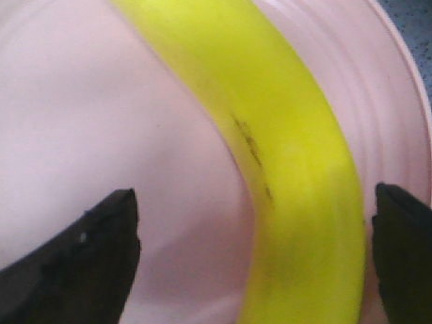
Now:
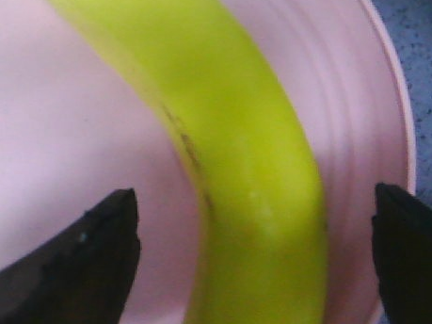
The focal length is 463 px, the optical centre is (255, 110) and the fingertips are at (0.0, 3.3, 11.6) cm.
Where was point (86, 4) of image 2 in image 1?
[170, 28]
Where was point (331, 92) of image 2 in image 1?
[365, 112]
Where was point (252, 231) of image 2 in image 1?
[305, 222]
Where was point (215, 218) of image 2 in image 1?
[274, 210]
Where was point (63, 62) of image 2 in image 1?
[141, 76]
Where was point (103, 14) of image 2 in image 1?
[185, 37]
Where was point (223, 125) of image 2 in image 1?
[283, 130]
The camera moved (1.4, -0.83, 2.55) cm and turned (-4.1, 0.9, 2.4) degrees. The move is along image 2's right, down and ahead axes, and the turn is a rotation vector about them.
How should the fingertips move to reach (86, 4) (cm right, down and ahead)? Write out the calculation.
In image 1: (170, 28)
Lens distortion: small
With the camera's turn undone = (170, 28) rotated by (4.1, -0.9, -2.4) degrees = (157, -3)
Parallax in x = 157 − 86 = 71 px
Pixels from centre = 157 − 255 = -98 px
Depth = (focal length × move right − pixels from centre × move ahead) / parallax = (463 × 1.4 − (-98) × 2.55) / 71 = (648.2 − (-249.9)) / 71 = 898.1 / 71 = 12.6 cm
Right of the camera = (x − centre x) × depth / focal length = (86 − 255) × 12.6 / 463 = -4.6 cm
Down from the camera = (y − centre y) × depth / focal length = (4 − 110) × 12.6 / 463 = -2.9 cm
From the fingertips = (right, down, depth) − fingertips = (-4.6, -2.9, 12.6) − (0.0, 3.3, 11.6) = (-4.6, -6.2, 1.0) cm
If I closed now, would that point be between the fingertips? no
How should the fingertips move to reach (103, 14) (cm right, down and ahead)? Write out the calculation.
In image 1: (185, 37)
Lens distortion: small
With the camera's turn undone = (185, 37) rotated by (4.1, -0.9, -2.4) degrees = (173, 6)
Parallax in x = 173 − 103 = 70 px
Pixels from centre = 173 − 255 = -82 px
Depth = (focal length × move right − pixels from centre × move ahead) / parallax = (463 × 1.4 − (-82) × 2.55) / 70 = (648.2 − (-209.1)) / 70 = 857.3 / 70 = 12.2 cm
Right of the camera = (x − centre x) × depth / focal length = (103 − 255) × 12.2 / 463 = -4.0 cm
Down from the camera = (y − centre y) × depth / focal length = (14 − 110) × 12.2 / 463 = -2.5 cm
From the fingertips = (right, down, depth) − fingertips = (-4.0, -2.5, 12.2) − (0.0, 3.3, 11.6) = (-4.0, -5.8, 0.6) cm
If I closed now, would that point be between the fingertips? no
